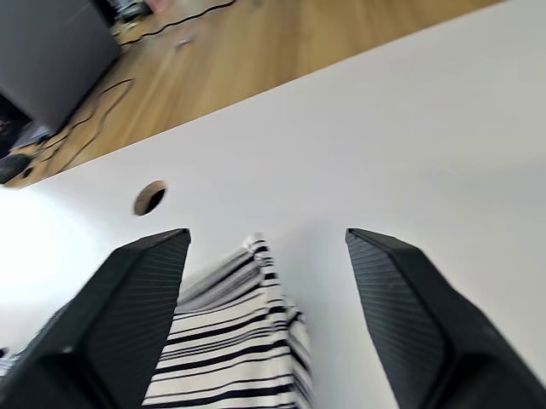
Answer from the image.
<question>Not the pixel distance, the real one: how far is pixel [200, 337] from pixel [293, 389], in millimeters? A rough figure will do.</question>
<answer>72 millimeters</answer>
<question>Not the pixel distance, the real one: how far is pixel [502, 259] from pixel [182, 72], in millimeters? A rough figure will do.</question>
<answer>517 millimeters</answer>
<question>Not the pixel distance, the real one: how far is pixel [236, 126] from pixel [330, 373], in millimeters? A rough figure will do.</question>
<answer>257 millimeters</answer>
<question>Checking: how far is pixel [502, 259] from my camera right now, in millimeters? A rough figure will do.</question>
<answer>133 millimeters</answer>
<question>Does pixel [182, 72] or pixel [236, 126] sit farther from the camera?</question>
<answer>Pixel [182, 72]</answer>
